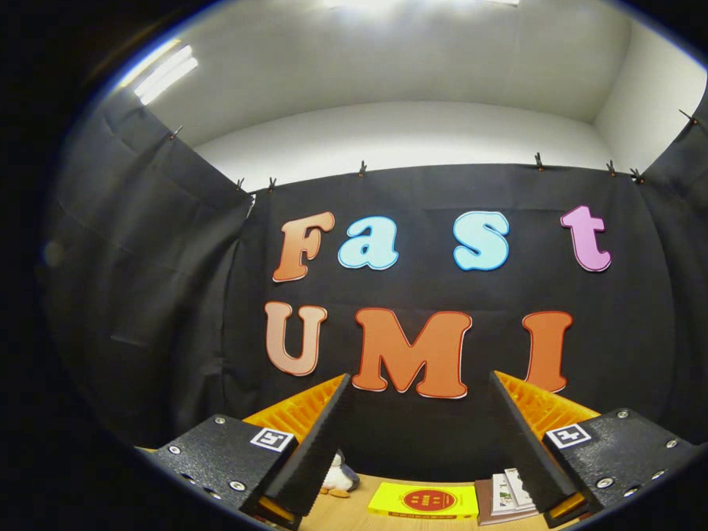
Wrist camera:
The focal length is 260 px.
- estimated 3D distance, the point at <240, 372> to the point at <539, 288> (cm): 127
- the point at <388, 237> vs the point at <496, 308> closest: point at <496, 308>
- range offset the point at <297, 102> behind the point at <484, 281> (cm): 164
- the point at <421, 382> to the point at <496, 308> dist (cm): 35
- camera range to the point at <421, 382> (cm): 68
